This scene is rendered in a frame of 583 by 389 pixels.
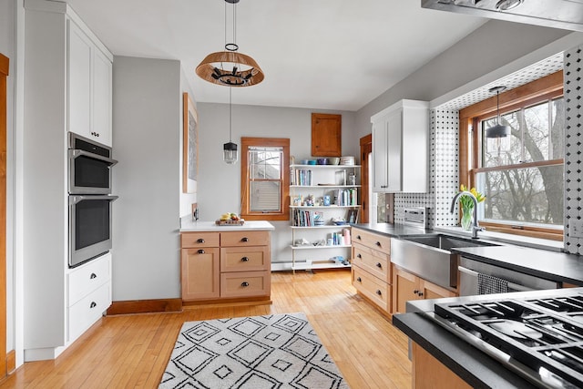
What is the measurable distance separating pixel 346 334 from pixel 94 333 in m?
2.24

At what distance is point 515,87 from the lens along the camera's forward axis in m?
2.61

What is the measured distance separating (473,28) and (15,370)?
440 centimetres

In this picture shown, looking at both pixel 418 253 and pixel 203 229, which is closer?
pixel 418 253

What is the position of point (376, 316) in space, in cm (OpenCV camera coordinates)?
(86, 123, 315)

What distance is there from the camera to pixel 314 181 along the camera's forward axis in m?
5.17

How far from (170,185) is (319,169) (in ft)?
8.45

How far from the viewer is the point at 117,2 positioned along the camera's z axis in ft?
7.79

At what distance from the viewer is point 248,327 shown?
2.88 meters

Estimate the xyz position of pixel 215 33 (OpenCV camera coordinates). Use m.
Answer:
(-0.69, -1.45, 2.82)

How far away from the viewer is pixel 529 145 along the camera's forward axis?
2592mm

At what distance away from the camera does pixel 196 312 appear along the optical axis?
330cm

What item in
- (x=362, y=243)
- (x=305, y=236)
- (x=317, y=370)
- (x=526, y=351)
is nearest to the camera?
(x=526, y=351)

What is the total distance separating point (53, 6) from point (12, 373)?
2644 millimetres

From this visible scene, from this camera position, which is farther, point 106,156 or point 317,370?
point 106,156

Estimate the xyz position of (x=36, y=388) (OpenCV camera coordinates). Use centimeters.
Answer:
(-161, 123, 198)

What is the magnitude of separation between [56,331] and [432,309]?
2.70 m

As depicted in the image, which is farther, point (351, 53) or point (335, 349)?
point (351, 53)

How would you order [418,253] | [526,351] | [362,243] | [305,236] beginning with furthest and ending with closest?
[305,236], [362,243], [418,253], [526,351]

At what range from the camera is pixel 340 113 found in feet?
17.5

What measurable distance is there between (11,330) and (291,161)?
3730 mm

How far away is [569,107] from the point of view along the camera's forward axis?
6.49ft

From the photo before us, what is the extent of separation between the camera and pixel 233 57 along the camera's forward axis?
2.06m
